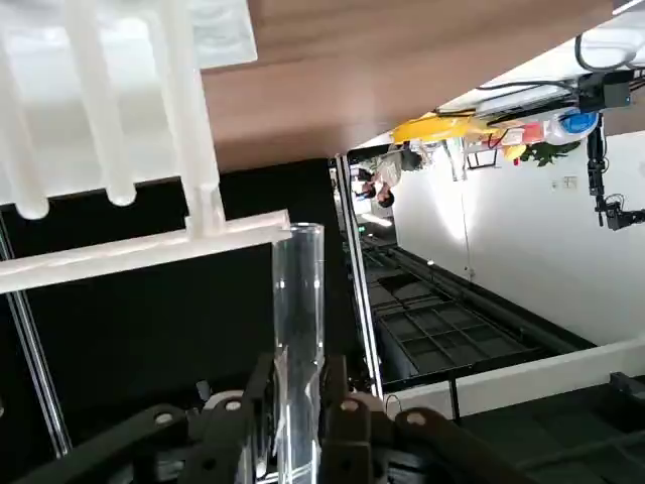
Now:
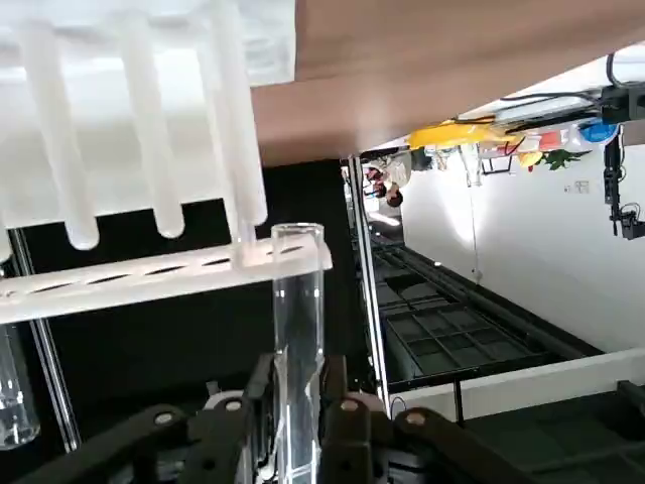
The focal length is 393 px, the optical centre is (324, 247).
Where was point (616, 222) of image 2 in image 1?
[601, 213]
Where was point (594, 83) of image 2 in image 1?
[570, 72]
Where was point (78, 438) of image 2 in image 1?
[69, 445]
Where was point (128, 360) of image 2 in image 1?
[119, 366]
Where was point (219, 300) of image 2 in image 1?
[209, 303]
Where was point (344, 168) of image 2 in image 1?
[332, 170]
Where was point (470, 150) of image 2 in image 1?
[455, 145]
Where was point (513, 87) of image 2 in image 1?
[487, 73]
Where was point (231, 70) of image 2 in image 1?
[177, 35]
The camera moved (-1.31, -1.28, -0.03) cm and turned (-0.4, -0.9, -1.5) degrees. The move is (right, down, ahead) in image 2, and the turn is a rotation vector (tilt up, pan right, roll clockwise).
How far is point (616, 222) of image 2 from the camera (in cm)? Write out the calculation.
In image 1: (601, 213)
Lens distortion: small
Corrected for the turn = (601, 213) rotated by (0.4, 0.9, 1.5) degrees = (611, 217)
Parallax in x = 611 - 616 = -5 px, too small to triangulate
Depth by eye ~ 118.2 cm
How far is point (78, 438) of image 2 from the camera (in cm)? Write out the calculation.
In image 1: (69, 445)
Lens distortion: small
Corrected for the turn = (69, 445) rotated by (0.4, 0.9, 1.5) degrees = (74, 433)
Parallax in y = 433 - 438 = -5 px, too small to triangulate
Depth by eye ~ 137.3 cm
